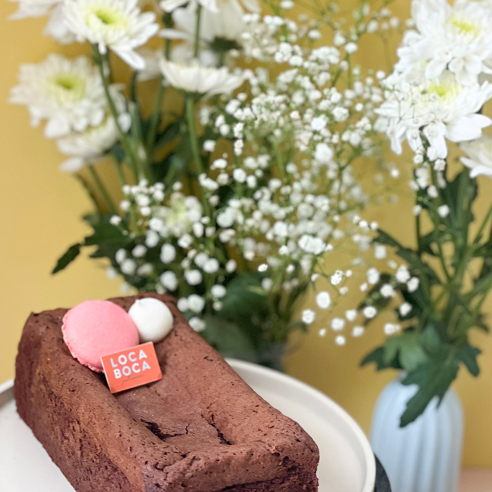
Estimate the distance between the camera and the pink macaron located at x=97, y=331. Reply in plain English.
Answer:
0.848 m, roughly.
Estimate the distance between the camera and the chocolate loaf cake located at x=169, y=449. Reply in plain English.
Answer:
0.755 m, roughly.
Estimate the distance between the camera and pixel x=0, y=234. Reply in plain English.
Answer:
1.101 m, roughly.
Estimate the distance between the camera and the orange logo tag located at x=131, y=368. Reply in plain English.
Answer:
0.846 m, roughly.
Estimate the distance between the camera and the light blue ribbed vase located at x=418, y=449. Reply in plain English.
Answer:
1.054 m, roughly.
